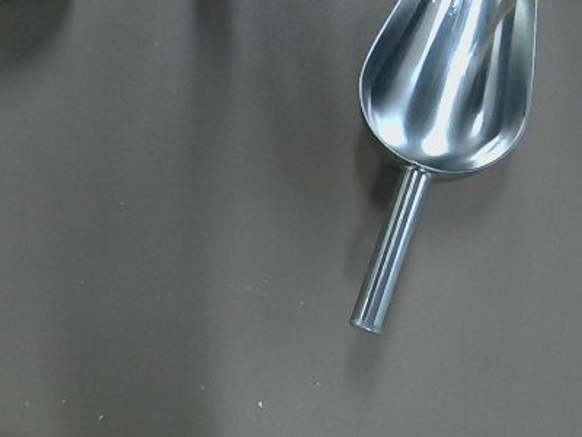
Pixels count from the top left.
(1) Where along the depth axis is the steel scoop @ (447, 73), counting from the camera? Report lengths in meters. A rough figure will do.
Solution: The steel scoop @ (447, 73) lies at roughly 0.41 meters from the camera.
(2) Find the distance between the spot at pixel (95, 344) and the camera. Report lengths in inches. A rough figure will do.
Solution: The estimated depth of the spot at pixel (95, 344) from the camera is 16 inches.
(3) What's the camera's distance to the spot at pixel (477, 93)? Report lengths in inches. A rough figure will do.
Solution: The camera is separated from the spot at pixel (477, 93) by 16 inches.
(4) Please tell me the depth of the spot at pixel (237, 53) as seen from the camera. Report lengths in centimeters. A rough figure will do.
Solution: The spot at pixel (237, 53) appears at a camera distance of 43 centimeters.
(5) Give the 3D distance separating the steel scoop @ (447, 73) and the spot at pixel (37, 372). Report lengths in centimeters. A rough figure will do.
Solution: distance from the steel scoop @ (447, 73) to the spot at pixel (37, 372) is roughly 31 centimeters
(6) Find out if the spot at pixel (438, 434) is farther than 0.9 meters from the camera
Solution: no
